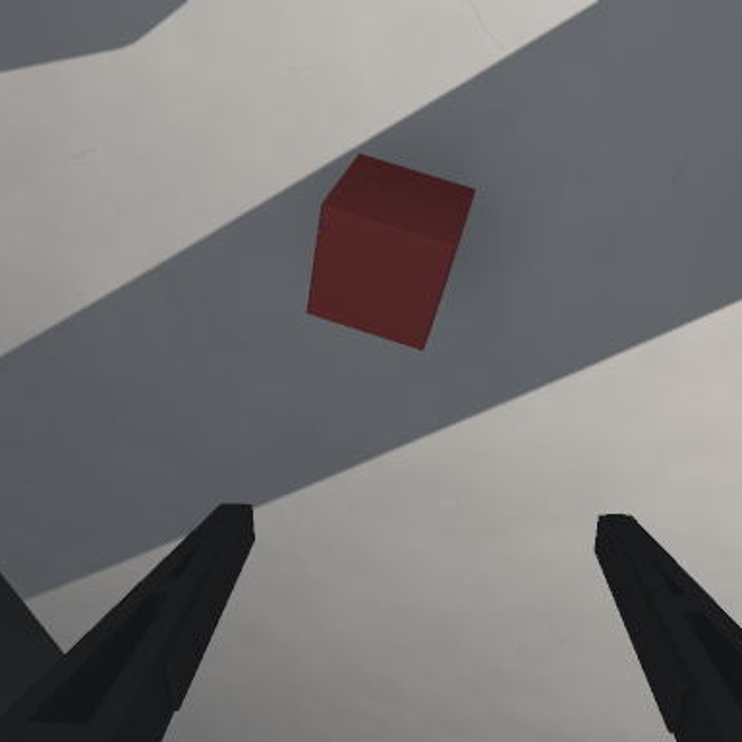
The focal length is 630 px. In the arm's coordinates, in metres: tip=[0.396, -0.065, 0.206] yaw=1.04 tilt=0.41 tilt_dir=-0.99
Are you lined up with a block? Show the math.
Block: at (387, 250)
Spot straight below the gripper: (513, 169)
Error right in the image ≈ -0.037 m
Error up in the image ≈ -0.011 m
Image right, in the arm's axes = (cos(yaw), sin(yaw)) = (cos(1.04), sin(1.04)) = (0.506, 0.862)
Image up, in the arm's axes = (-sin(yaw), cos(yaw)) = (-0.862, 0.506)
Move = error right · image right + error up · image up = -0.037 · (0.506, 0.862) + (-0.011) · (-0.862, 0.506) = (-0.009, -0.037) m
New position = tip + move = (0.396, -0.065) + (-0.009, -0.037) = (0.387, -0.102) m
Length of the move = √((-0.009)² + (-0.037)²) = 0.038 m
Lined up (within 0.02 m)? 0.038 ≥ 0.02, so no
